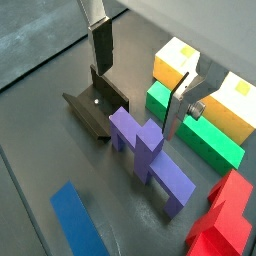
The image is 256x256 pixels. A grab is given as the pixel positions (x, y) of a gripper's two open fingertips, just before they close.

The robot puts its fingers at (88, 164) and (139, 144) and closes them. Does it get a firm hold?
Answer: No

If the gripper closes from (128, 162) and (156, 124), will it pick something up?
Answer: Yes

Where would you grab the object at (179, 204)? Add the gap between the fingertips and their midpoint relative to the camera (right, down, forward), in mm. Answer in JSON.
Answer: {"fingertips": [[131, 163], [165, 137]], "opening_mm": 65, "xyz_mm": [37, 26, 242]}

